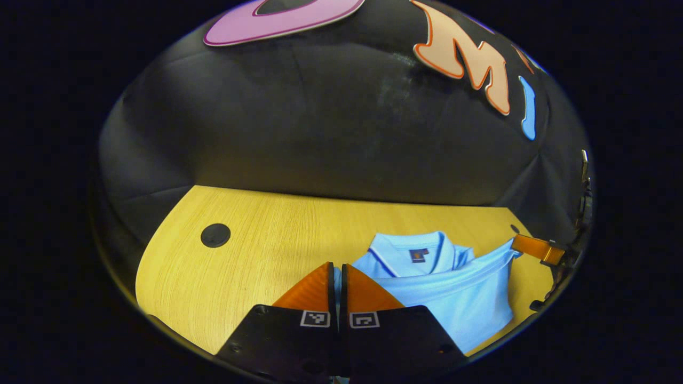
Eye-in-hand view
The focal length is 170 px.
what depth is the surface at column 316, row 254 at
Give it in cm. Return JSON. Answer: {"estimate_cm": 22}
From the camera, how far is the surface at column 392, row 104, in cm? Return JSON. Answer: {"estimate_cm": 20}
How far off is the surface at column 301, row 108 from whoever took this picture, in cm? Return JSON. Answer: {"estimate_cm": 20}
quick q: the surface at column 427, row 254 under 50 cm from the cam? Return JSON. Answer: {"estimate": true}
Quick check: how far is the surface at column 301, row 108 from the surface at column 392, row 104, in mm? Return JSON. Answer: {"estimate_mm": 127}
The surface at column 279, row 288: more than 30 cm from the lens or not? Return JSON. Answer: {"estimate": false}
